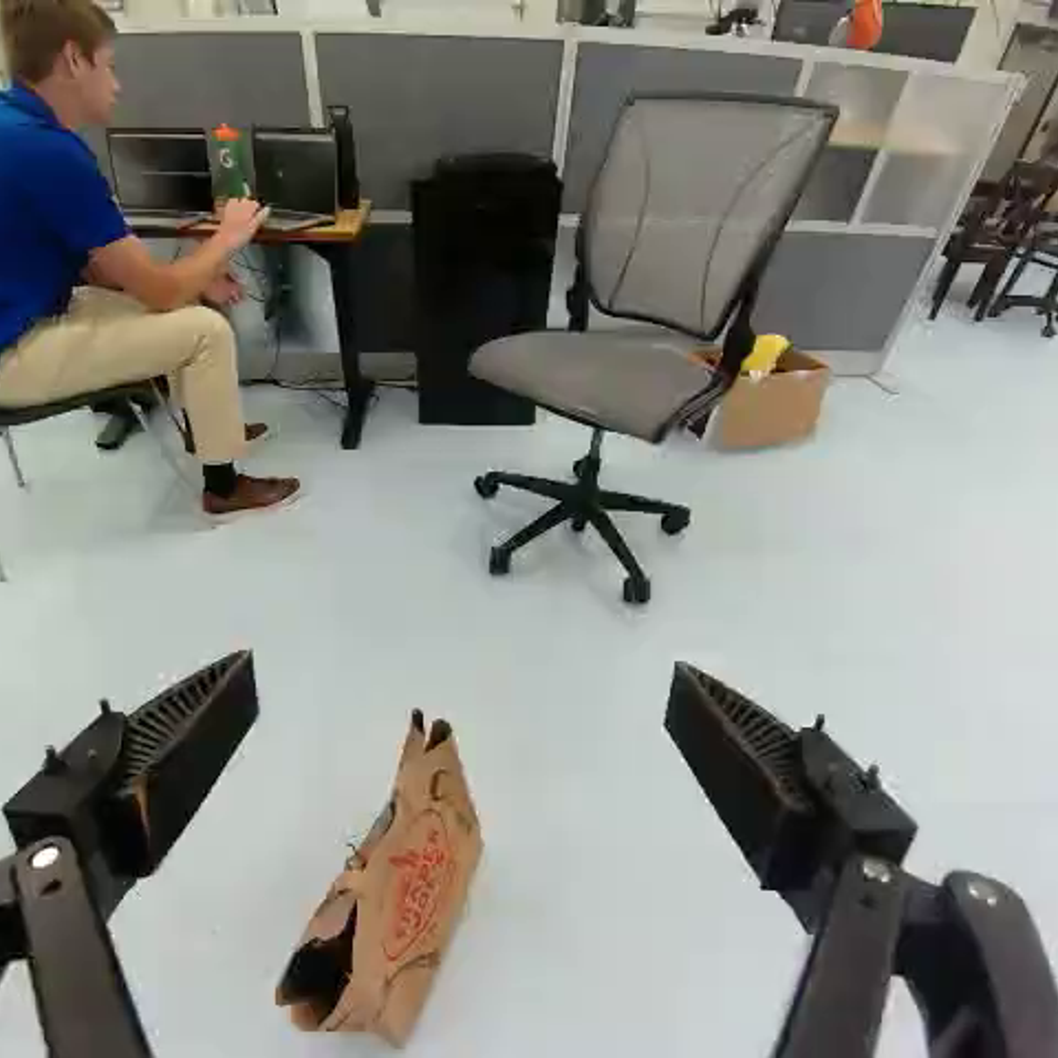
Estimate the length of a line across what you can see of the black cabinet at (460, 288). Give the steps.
True size ≈ 46.1 cm
Edge pixels: (413, 288), (549, 288)
Apparent size = 549 - 413 = 136 px
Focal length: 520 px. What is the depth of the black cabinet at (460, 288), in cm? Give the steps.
Depth = focal length × true size / apparent size = 520 × 46.1 / 136 = 176.3 cm
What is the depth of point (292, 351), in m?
2.35
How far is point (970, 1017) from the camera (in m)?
0.08
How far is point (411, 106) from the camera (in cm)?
157.3
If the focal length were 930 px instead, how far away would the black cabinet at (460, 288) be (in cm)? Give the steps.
Depth = focal length × true size / apparent size = 930 × 46.1 / 136 = 315.2 cm
